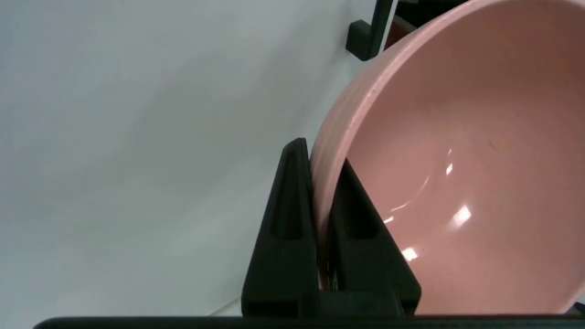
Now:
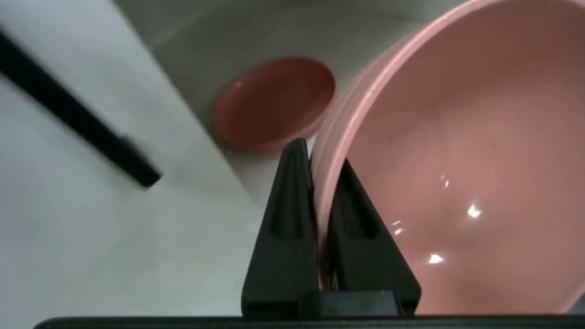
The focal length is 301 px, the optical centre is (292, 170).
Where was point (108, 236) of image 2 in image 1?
[307, 90]
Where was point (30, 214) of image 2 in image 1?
[299, 49]
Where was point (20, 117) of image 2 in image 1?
out of view
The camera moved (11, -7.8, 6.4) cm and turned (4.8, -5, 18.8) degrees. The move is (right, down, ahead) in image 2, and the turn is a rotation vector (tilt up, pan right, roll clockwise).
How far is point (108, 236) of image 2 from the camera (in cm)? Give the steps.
Match in image 1: (307, 90)
Lens distortion: small
Without the rotation = (307, 90) rotated by (-4.8, 5, -18.8) degrees = (310, 111)
Disparity in x = 310 − 108 = 202 px
Pixels from centre = 310 − 292 = 18 px
Depth = (focal length × move right − pixels from centre × move ahead) ÷ disparity = (301 × 11 − 18 × 6.4) ÷ 202 = (3311 − 115.2) ÷ 202 = 3195.8 ÷ 202 = 15.8 cm
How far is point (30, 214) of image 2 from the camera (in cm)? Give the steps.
Match in image 1: (299, 49)
Lens distortion: small
Without the rotation = (299, 49) rotated by (-4.8, 5, -18.8) degrees = (290, 77)
Disparity in x = 290 − 30 = 260 px
Pixels from centre = 290 − 292 = -2 px
Depth = (focal length × move right − pixels from centre × move ahead) ÷ disparity = (301 × 11 − (-2) × 6.4) ÷ 260 = (3311 − (-12.8)) ÷ 260 = 3323.8 ÷ 260 = 12.8 cm
